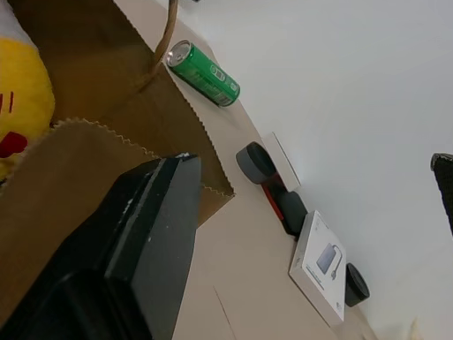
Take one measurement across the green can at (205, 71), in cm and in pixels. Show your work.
Actual size ≈ 5.6 cm
Endpoints: (193, 87), (213, 62)
Apparent size = √((213 − 193)² + (87 − 62)²) = 32 px
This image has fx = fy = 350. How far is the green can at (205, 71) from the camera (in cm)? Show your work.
Distance from the camera = focal length × actual size / apparent size = 350 × 5.6 / 32 = 61.2 cm
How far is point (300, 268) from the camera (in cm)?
47.8
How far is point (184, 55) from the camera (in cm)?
56.9
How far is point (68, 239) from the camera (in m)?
0.061
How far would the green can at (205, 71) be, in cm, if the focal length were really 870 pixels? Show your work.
Distance from the camera = focal length × actual size / apparent size = 870 × 5.6 / 32 = 152.2 cm
